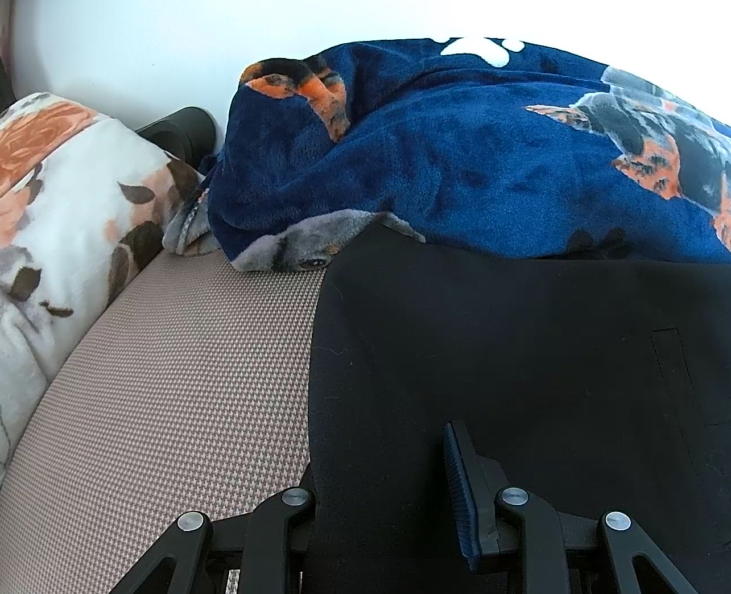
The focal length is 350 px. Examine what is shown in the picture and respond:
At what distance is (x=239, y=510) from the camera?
11.6cm

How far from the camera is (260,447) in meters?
0.139

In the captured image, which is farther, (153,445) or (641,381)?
(153,445)

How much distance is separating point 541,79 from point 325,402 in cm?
30.0

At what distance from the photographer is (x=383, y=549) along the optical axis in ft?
0.246

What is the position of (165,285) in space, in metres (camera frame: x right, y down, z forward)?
(-0.159, -0.013, 0.246)

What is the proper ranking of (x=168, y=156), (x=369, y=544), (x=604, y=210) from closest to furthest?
(x=369, y=544)
(x=604, y=210)
(x=168, y=156)

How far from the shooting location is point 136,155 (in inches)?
11.11

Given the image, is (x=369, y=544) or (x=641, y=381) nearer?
(x=369, y=544)

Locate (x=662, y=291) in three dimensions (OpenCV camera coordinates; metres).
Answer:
(0.165, -0.009, 0.144)

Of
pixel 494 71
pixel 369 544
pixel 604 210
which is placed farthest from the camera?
pixel 494 71

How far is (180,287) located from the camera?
242 millimetres

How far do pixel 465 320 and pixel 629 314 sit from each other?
0.089m

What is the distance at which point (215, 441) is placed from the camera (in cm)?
14.2

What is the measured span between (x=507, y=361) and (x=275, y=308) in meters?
0.140

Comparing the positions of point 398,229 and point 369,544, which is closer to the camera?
point 369,544

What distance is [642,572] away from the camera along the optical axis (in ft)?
0.120

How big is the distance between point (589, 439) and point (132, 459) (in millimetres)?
207

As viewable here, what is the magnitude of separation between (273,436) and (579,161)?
232 mm

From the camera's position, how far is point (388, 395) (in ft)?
0.392

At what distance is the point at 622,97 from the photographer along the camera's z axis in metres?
0.203

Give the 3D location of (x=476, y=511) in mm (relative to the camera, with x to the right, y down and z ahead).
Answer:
(24, 47, 64)

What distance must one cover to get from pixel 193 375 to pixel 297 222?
4.37 inches
